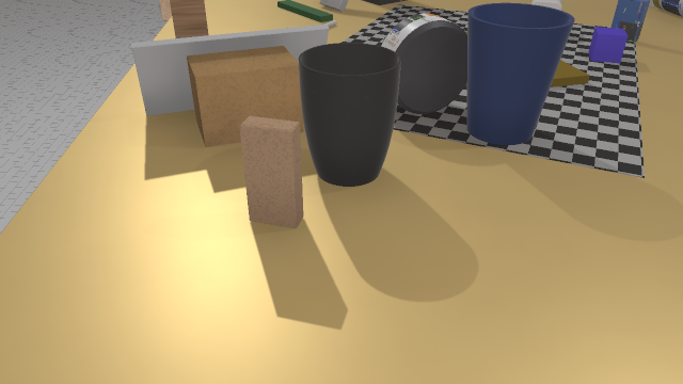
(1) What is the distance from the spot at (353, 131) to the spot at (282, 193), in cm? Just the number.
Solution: 6.5
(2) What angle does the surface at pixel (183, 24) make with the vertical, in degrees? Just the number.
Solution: 0
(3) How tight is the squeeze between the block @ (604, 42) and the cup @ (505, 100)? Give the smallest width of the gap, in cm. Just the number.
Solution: 21.2
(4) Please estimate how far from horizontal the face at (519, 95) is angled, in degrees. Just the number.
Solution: 83
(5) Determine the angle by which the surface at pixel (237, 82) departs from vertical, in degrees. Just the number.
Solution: 0
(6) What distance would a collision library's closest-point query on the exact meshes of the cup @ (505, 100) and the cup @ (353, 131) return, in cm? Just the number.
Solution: 7.7
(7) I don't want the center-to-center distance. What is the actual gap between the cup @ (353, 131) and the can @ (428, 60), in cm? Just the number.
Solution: 6.2
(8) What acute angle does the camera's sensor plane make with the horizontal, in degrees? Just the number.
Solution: 58
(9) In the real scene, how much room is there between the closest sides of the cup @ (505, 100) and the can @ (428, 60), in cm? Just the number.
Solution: 1.5
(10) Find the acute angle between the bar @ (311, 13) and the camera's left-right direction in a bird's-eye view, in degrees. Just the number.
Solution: 52
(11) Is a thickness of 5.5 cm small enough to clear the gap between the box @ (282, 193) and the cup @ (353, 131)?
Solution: No.
